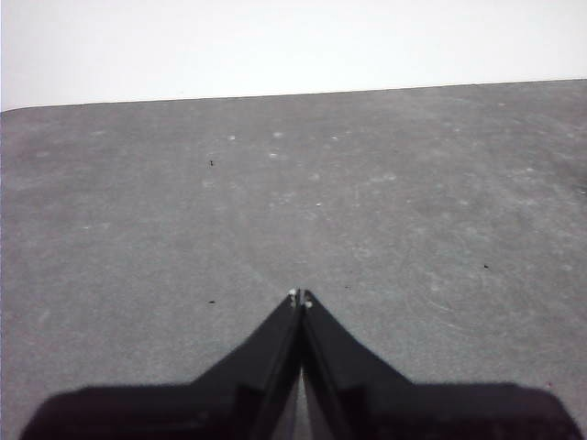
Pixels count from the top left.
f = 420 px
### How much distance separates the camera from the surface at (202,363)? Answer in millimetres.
259mm

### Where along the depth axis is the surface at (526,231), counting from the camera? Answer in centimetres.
38.5cm

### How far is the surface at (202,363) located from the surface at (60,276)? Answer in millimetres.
151mm

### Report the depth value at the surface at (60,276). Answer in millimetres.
328mm

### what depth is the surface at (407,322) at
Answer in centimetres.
28.9cm

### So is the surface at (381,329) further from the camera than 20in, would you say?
No

